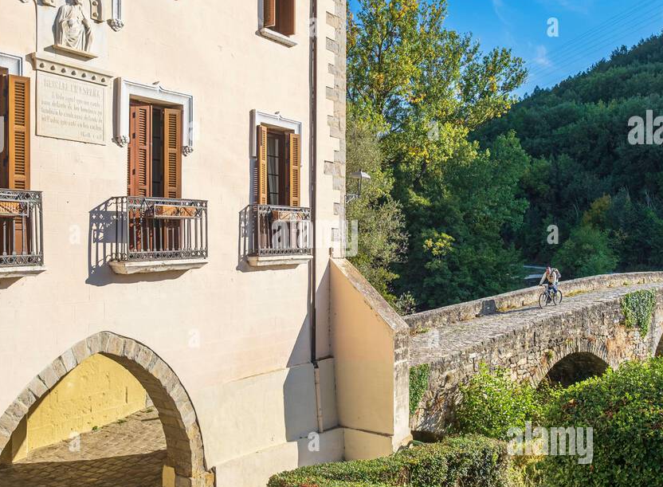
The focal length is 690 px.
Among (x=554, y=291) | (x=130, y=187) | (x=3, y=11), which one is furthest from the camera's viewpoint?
(x=554, y=291)

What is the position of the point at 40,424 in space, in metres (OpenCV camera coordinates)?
(-5.08, 3.15, 11.73)

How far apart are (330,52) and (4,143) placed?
5762mm

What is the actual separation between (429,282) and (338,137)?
20.0 meters

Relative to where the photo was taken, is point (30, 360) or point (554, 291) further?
point (554, 291)

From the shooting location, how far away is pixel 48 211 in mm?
7029

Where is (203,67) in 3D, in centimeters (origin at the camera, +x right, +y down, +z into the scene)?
(-164, -226, 888)

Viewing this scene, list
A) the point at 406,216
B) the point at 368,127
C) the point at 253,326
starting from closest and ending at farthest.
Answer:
1. the point at 253,326
2. the point at 368,127
3. the point at 406,216

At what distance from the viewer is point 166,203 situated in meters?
8.09

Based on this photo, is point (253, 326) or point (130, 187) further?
point (253, 326)

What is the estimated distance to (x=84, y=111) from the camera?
748cm

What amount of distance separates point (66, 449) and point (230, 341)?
475cm

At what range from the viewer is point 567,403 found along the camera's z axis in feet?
26.0

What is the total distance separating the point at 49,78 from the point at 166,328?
124 inches

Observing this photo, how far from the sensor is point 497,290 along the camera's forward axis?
3105cm

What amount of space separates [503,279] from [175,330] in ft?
82.2

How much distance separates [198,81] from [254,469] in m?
5.28

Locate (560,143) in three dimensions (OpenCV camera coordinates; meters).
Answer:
(16.92, -7.33, 51.57)

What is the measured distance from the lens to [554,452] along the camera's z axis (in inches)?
307

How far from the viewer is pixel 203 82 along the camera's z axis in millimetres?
8879

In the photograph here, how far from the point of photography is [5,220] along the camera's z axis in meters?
6.61

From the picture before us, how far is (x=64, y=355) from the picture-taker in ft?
23.7

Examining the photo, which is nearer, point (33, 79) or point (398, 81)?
point (33, 79)
